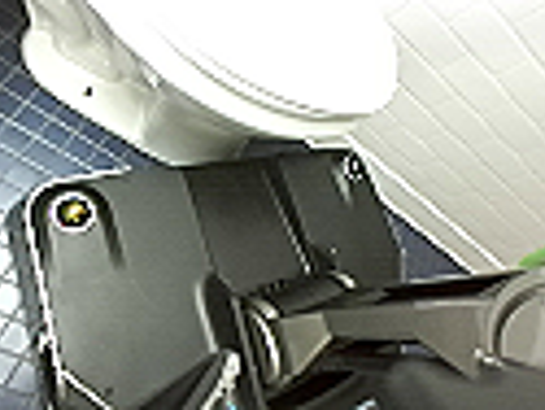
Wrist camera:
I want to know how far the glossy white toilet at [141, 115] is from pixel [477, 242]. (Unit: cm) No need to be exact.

about 106 cm

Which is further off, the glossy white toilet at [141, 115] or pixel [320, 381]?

the glossy white toilet at [141, 115]

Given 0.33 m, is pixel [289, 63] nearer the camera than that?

no

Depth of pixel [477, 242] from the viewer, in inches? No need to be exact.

about 49 in

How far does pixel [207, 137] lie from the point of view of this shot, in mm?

about 860 mm

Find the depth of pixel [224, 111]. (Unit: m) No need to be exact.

about 0.55 m

